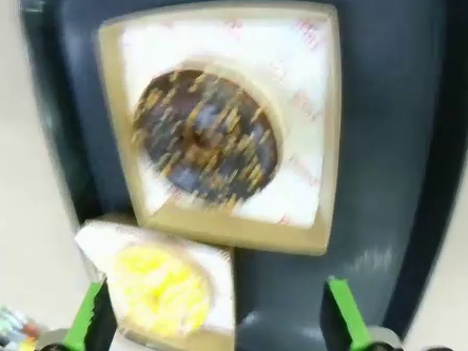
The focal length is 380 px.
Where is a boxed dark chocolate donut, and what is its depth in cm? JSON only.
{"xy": [221, 89], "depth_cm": 19.9}
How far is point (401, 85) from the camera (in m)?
0.20
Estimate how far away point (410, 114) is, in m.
0.20
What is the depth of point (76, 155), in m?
0.30
